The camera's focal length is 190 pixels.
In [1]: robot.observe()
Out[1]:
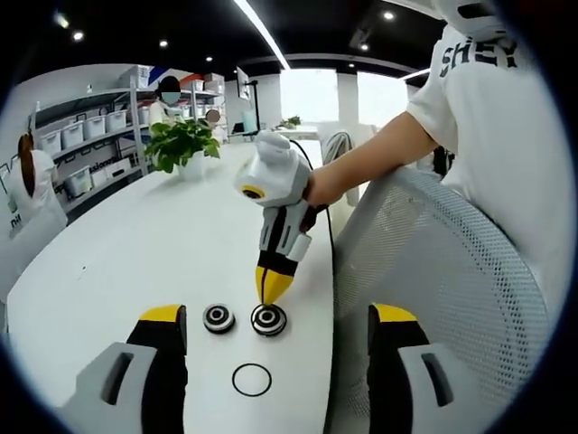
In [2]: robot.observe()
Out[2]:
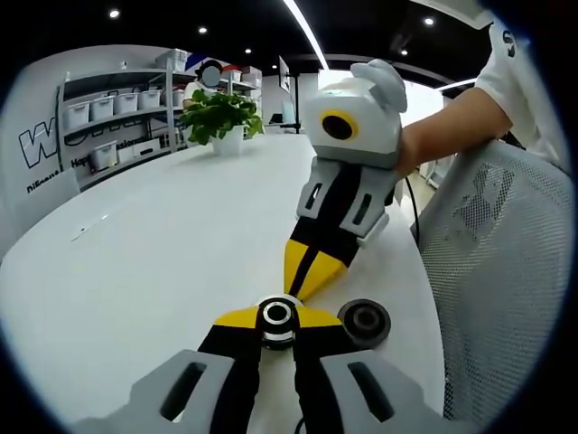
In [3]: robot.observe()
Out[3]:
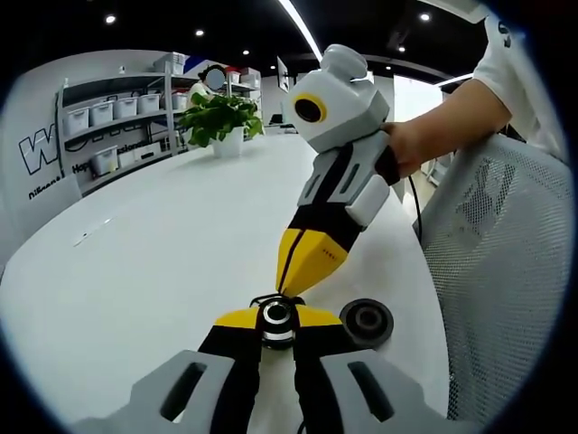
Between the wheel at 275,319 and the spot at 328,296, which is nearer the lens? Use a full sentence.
Of the wheel at 275,319 and the spot at 328,296, the one nearer the lens is the wheel at 275,319.
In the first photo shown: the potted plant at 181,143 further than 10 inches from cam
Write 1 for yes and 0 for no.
1
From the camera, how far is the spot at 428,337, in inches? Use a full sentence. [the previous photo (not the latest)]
The camera is separated from the spot at 428,337 by 4.0 inches.
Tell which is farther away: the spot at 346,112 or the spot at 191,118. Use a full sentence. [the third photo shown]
Between the spot at 346,112 and the spot at 191,118, the one lying at greater depth is the spot at 191,118.
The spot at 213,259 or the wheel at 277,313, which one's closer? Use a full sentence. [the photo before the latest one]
Between the wheel at 277,313 and the spot at 213,259, the one that comes first in depth is the wheel at 277,313.
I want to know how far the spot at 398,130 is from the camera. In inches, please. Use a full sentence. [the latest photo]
The spot at 398,130 appears at a camera distance of 5.5 inches.
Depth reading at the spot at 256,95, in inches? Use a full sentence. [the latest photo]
In camera coordinates, the spot at 256,95 has a depth of 161.3 inches.
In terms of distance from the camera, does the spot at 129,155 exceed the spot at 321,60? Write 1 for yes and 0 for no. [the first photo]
0
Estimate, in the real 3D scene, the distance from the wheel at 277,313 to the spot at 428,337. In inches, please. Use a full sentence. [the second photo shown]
The actual distance between the wheel at 277,313 and the spot at 428,337 is close to 5.2 inches.
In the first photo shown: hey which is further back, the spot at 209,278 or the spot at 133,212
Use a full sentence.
Of the spot at 209,278 and the spot at 133,212, the one farther from the camera is the spot at 133,212.
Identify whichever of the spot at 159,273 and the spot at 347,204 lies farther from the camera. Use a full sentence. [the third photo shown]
Of the spot at 159,273 and the spot at 347,204, the one sitting further away is the spot at 159,273.
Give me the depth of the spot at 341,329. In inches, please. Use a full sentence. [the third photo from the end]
The range from the camera to the spot at 341,329 is 8.9 inches.
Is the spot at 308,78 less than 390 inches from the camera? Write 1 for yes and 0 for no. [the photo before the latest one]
1
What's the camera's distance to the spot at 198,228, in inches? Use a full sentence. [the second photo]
The spot at 198,228 is at a depth of 10.1 inches.
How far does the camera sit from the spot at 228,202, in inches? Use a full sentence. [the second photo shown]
From the lens, the spot at 228,202 is about 13.2 inches away.
